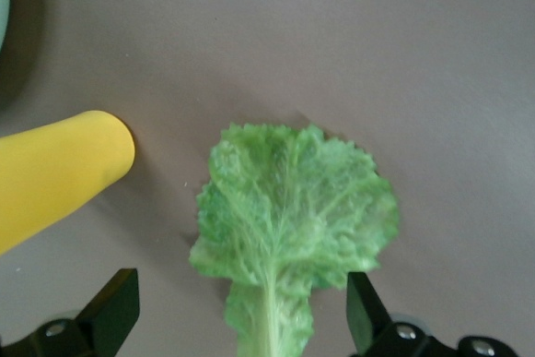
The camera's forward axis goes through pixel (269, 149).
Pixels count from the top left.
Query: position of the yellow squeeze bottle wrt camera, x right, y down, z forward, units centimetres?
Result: -10.3, 1.2, 15.6
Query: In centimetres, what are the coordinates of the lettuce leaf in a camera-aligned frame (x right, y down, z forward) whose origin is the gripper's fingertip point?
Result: 2.7, -2.5, 3.6
